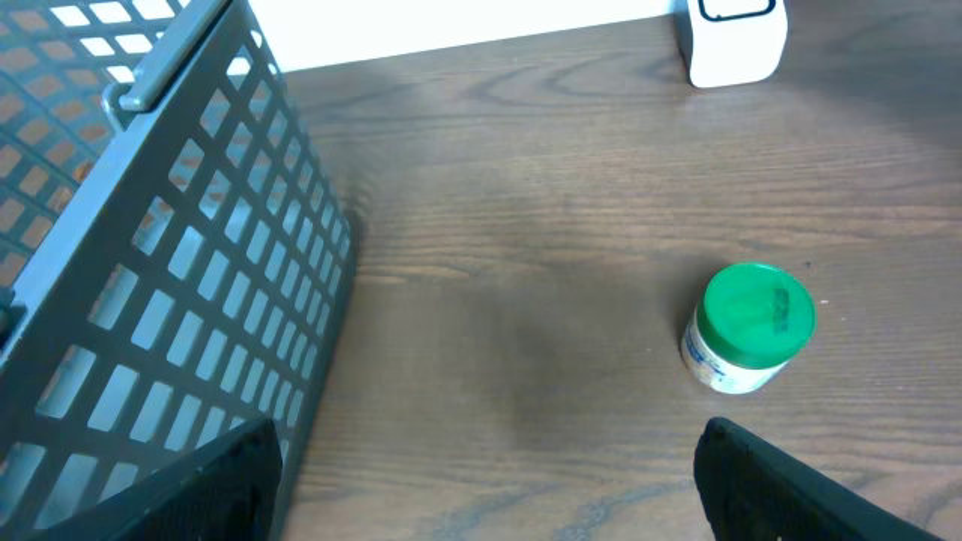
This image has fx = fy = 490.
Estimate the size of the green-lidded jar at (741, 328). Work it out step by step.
True size ≈ 9.7 cm
Edge pixels: (695, 375), (793, 277)
Size in pixels = √((793 - 695)² + (375 - 277)²) = 139 px
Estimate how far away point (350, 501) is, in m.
0.369
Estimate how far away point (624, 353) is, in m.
0.392
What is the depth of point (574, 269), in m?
0.437
